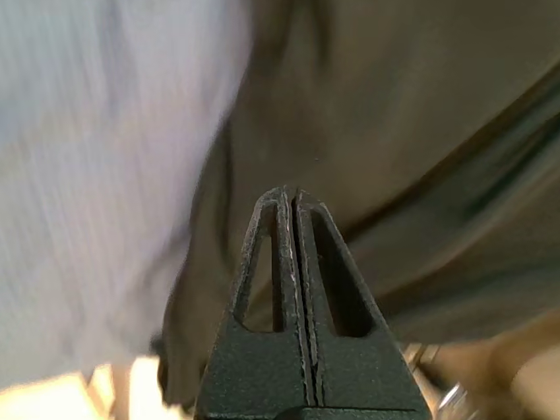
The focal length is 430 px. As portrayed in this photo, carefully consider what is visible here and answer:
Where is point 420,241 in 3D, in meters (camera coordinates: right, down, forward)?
(0.081, 0.018, 0.253)

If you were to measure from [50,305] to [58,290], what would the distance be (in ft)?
0.041

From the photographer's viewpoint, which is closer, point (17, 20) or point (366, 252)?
point (17, 20)

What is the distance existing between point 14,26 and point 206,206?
120mm

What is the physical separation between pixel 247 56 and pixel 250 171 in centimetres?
5.8

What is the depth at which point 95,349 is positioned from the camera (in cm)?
26.5

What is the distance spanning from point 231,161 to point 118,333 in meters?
0.132

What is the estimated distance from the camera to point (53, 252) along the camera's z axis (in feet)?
0.716

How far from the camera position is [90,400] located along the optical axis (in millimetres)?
714

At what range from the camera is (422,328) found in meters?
0.283

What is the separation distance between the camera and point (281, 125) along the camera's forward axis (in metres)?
0.221

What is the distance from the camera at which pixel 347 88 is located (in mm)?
216

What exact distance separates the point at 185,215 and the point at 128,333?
0.307 ft

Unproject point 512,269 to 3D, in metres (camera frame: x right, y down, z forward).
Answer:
(0.144, 0.037, 0.275)

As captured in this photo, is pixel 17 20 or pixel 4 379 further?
pixel 4 379

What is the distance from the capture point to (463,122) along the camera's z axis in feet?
0.753

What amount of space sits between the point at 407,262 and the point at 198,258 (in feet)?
0.397

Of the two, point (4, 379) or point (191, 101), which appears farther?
point (4, 379)

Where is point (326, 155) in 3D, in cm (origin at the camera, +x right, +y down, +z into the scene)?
(2.4, -2.8, 22.6)

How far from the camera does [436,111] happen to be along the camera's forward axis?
0.744 ft

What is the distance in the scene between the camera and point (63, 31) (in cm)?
18.4
